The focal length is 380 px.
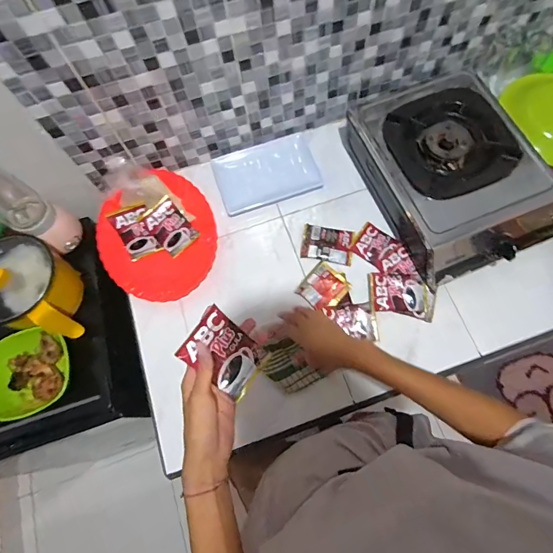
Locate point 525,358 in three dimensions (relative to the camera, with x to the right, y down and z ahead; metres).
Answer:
(0.913, 0.300, 1.355)

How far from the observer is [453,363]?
68.7cm

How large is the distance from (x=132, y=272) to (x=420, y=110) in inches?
24.99

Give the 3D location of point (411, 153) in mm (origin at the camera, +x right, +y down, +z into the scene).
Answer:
(252, -230, 695)

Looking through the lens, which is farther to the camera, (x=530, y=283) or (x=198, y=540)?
(x=530, y=283)

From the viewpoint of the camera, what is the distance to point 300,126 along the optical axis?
2.734 ft

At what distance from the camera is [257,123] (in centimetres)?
79.3

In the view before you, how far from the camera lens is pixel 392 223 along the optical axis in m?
0.742

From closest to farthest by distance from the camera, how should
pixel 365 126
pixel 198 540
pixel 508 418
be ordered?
pixel 198 540
pixel 508 418
pixel 365 126

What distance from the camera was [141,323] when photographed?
2.372 ft

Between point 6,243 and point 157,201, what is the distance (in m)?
0.267

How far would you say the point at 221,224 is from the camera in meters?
0.785

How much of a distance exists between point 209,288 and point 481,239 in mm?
506

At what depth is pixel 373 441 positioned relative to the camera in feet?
1.626

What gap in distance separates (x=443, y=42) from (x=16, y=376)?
1050mm

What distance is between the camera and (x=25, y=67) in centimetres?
55.6

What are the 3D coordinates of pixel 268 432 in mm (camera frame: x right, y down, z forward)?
(-12, 268, 658)

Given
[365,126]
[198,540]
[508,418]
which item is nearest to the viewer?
[198,540]

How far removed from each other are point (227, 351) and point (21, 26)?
1.658 feet

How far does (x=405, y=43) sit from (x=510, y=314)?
580 mm

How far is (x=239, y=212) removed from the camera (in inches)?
31.37

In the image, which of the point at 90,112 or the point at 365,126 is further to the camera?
the point at 365,126
